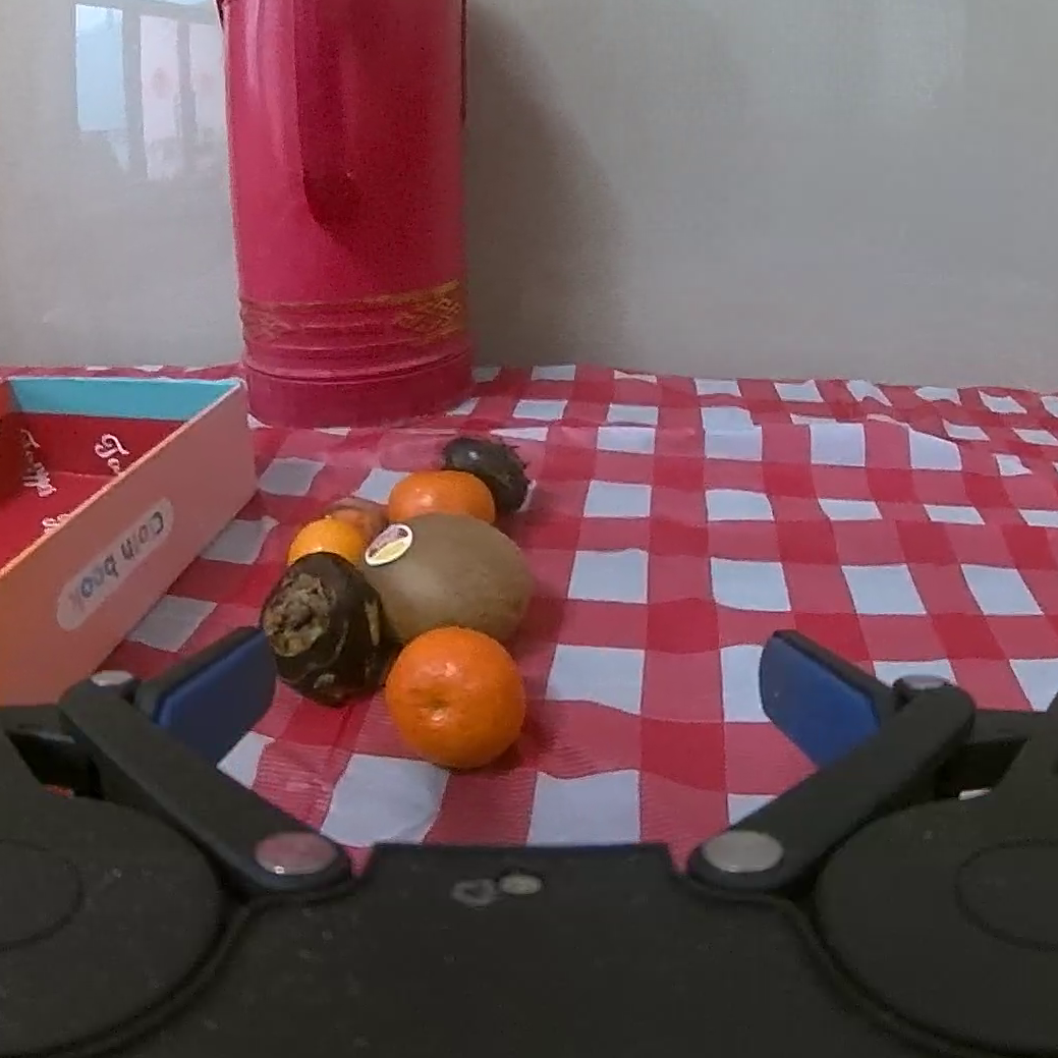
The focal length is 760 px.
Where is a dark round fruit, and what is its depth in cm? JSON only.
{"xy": [335, 646], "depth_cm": 21.9}
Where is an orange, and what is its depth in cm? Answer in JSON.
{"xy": [453, 691], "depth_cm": 19.3}
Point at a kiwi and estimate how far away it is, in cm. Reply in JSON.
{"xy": [459, 572], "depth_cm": 23.6}
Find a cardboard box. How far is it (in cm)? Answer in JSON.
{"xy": [23, 517], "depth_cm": 33.2}
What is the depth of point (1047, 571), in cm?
27.8
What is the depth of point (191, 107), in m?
0.530
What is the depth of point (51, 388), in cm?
36.2
